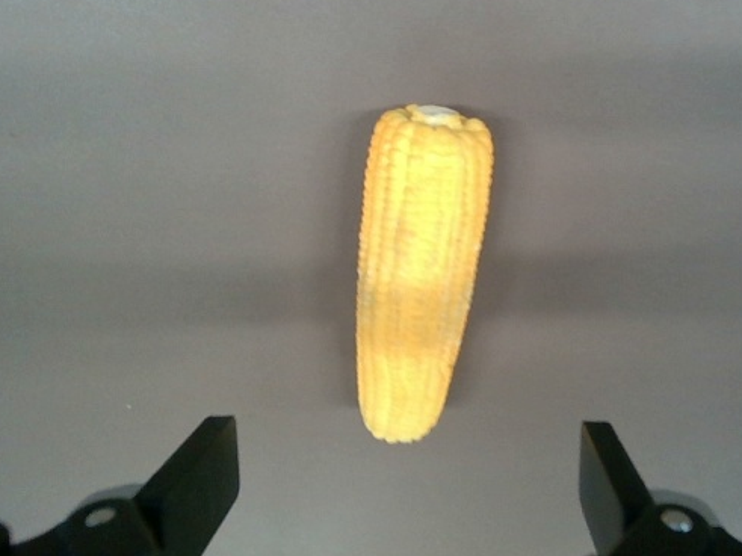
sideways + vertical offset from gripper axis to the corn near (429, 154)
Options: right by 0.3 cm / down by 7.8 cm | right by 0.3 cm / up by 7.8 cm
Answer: right by 0.3 cm / up by 7.8 cm
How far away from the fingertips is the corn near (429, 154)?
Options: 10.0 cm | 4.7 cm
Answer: 10.0 cm
